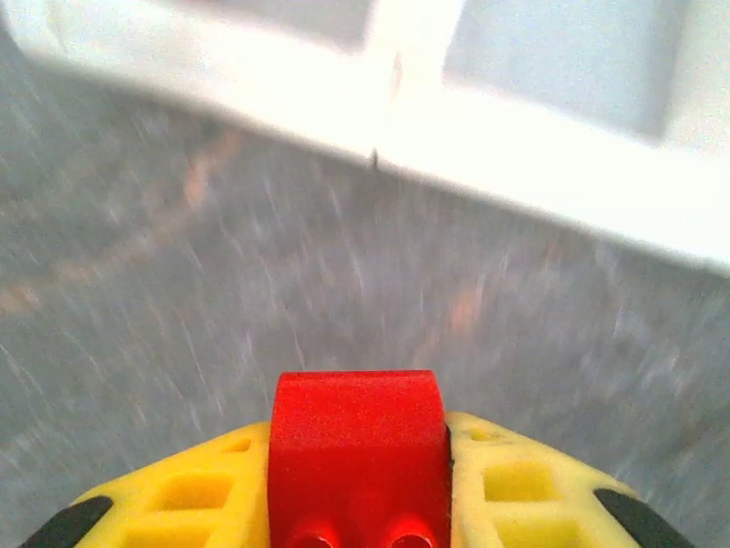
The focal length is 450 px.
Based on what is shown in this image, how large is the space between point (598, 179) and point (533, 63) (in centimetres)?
7.3

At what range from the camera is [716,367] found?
0.575 feet

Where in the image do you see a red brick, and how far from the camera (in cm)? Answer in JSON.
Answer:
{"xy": [357, 452], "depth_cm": 7.4}

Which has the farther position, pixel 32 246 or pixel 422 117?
pixel 32 246

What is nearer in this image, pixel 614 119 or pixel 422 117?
pixel 422 117

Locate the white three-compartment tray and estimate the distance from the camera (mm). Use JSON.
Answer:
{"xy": [548, 172], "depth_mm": 141}

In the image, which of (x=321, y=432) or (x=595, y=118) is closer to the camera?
(x=321, y=432)

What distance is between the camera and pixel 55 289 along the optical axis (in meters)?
0.16

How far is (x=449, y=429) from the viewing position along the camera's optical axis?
8.2 cm

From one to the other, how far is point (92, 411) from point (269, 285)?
0.249 feet

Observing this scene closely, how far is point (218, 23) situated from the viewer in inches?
5.17

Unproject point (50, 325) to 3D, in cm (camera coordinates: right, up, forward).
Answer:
(-11.1, -1.8, 16.0)

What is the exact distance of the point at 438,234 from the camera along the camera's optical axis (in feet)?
0.57

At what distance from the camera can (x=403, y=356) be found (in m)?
0.17

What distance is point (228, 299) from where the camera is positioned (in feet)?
0.54

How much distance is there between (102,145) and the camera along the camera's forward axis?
17.0 cm

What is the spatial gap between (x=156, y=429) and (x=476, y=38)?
19.5cm

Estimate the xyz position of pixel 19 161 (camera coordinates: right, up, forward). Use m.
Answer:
(-0.127, 0.043, 0.167)

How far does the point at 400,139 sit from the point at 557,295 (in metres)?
0.09
